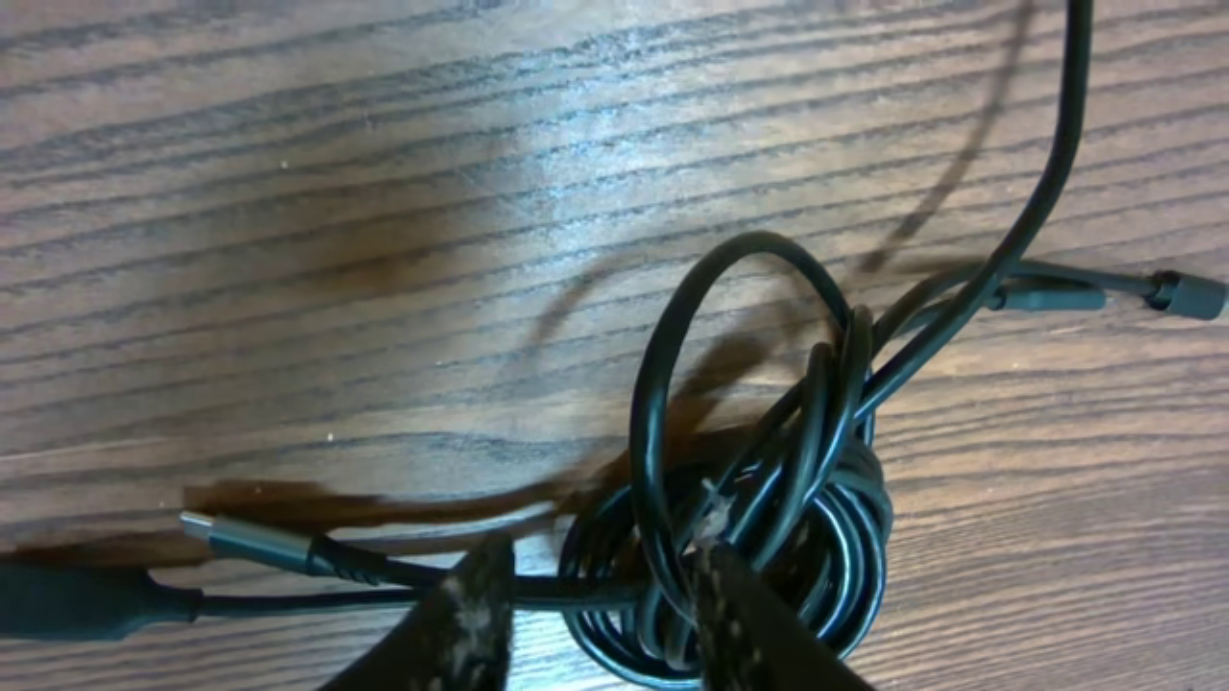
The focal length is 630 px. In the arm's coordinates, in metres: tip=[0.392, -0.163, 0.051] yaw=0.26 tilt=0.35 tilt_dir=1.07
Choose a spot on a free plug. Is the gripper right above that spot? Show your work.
Free plug: at (229, 542)
Spot straight below the gripper: (554, 437)
Gap right in the image ≈ -0.071 m
Gap up in the image ≈ -0.016 m
Image right, in the arm's axes = (cos(yaw), sin(yaw)) = (cos(0.26), sin(0.26)) = (0.966, 0.257)
Image up, in the arm's axes = (-sin(yaw), cos(yaw)) = (-0.257, 0.966)
Move = gap right × image right + gap up × image up = -0.071 × (0.966, 0.257) + (-0.016) × (-0.257, 0.966) = (-0.064, -0.034) m
Target = tip + move = (0.392, -0.163) + (-0.064, -0.034) = (0.328, -0.197) m
Length of the move = √((-0.064)² + (-0.034)²) = 0.072 m
Lined up (within 0.02 m)? 0.072 ≥ 0.02, so no
